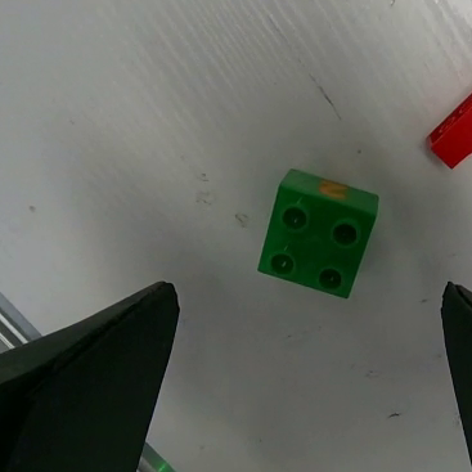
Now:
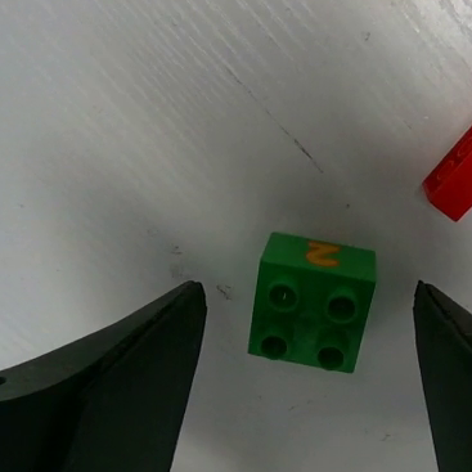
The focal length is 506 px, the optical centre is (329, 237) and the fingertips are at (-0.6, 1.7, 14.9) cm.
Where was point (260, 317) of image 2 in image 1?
[272, 237]
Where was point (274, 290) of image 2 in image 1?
[288, 212]
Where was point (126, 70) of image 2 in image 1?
[182, 10]
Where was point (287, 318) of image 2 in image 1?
[296, 239]
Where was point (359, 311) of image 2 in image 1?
[360, 238]
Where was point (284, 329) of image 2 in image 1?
[293, 249]
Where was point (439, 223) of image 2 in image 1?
[437, 173]
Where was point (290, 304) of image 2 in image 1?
[300, 226]
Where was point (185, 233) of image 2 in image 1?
[213, 162]
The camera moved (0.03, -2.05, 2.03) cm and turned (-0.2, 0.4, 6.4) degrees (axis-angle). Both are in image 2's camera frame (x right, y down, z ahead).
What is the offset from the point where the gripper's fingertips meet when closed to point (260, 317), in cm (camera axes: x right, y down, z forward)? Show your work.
Same point in image 1: (272, 237)
Lens distortion: small
Corrected for the turn = (272, 237) rotated by (0.2, -0.4, -6.4) degrees = (269, 242)
Parallax in y = 242 − 317 = -75 px
Pixels from centre = 242 − 237 = 5 px
Depth = (focal length × move down − pixels from centre × move ahead) ÷ parallax = (506 × (-2.05) − 5 × 2.03) ÷ (-75) = (-1037.3 − 10.15) ÷ (-75) = -1047.45 ÷ (-75) = 14.0 cm
Right of the camera = (x − centre x) × depth ÷ focal length = (260 − 329) × 14.0 ÷ 506 = -1.9 cm
Down from the camera = (y − centre y) × depth ÷ focal length = (317 − 237) × 14.0 ÷ 506 = 2.2 cm
From the fingertips = (right, down, depth) − fingertips = (-1.9, 2.2, 14.0) − (-0.6, 1.7, 14.9) = (-1.3, 0.5, -0.9) cm
Between the fingers? yes
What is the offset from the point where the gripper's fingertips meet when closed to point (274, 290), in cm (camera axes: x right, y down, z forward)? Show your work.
Same point in image 1: (288, 212)
Lens distortion: small
Corrected for the turn = (288, 212) rotated by (0.2, -0.4, -6.4) degrees = (282, 215)
Parallax in y = 215 − 290 = -75 px
Pixels from centre = 215 − 237 = -22 px
Depth = (focal length × move down − pixels from centre × move ahead) ÷ parallax = (506 × (-2.05) − (-22) × 2.03) ÷ (-75) = (-1037.3 − (-44.66)) ÷ (-75) = -992.64 ÷ (-75) = 13.2 cm
Right of the camera = (x − centre x) × depth ÷ focal length = (274 − 329) × 13.2 ÷ 506 = -1.4 cm
Down from the camera = (y − centre y) × depth ÷ focal length = (290 − 237) × 13.2 ÷ 506 = 1.4 cm
From the fingertips = (right, down, depth) − fingertips = (-1.4, 1.4, 13.2) − (-0.6, 1.7, 14.9) = (-0.8, -0.3, -1.7) cm
Between the fingers? maybe
